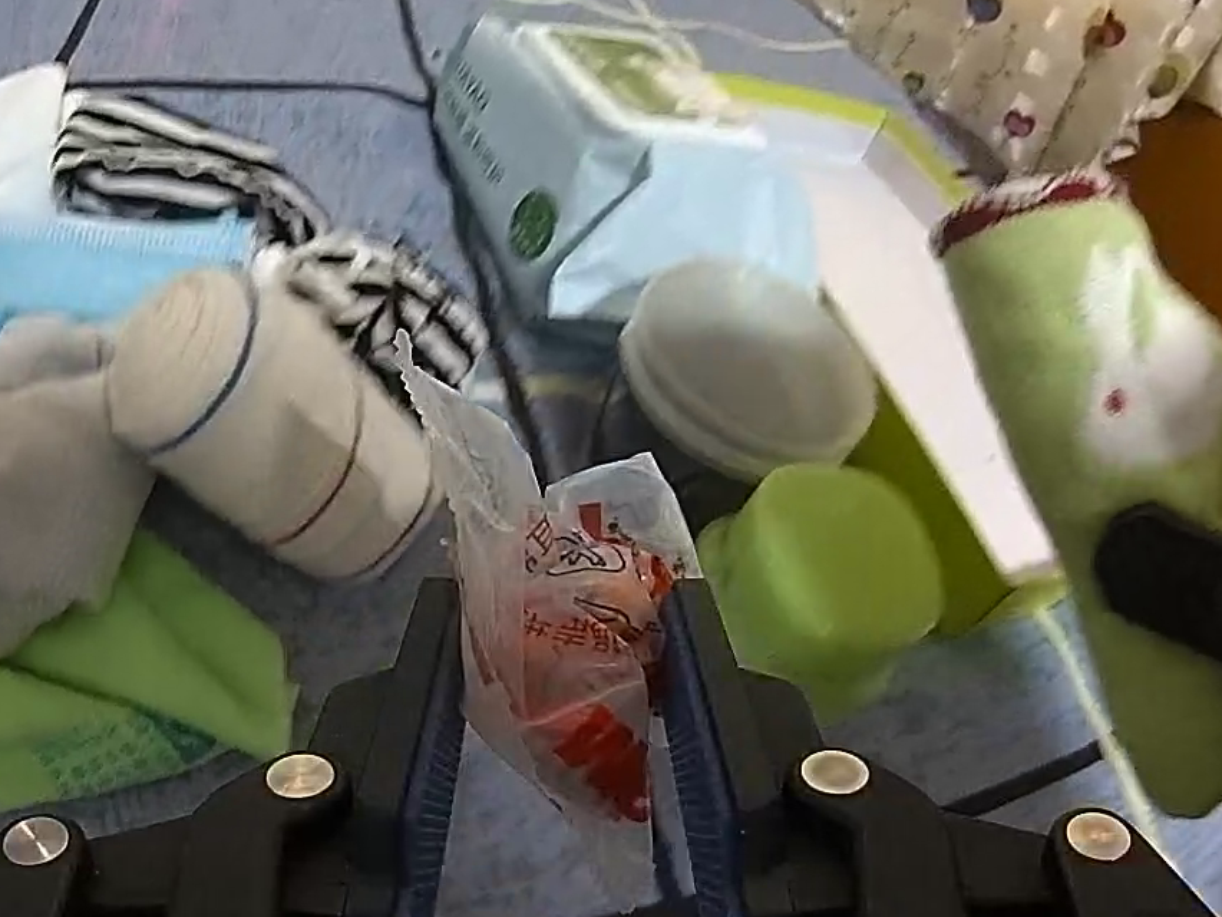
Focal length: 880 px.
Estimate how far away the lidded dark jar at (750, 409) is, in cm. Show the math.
Real size: about 5.9 cm
Opposite edges: (629, 319), (820, 461)
Size in pixels = sqrt((820 - 629)^2 + (461 - 319)^2) = 238 px
Distance = focal length * real size / size in pixels = 880 * 5.9 / 238 = 21.8 cm
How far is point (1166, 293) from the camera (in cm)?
12.0
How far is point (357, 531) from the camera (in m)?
0.190
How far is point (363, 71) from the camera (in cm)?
37.3
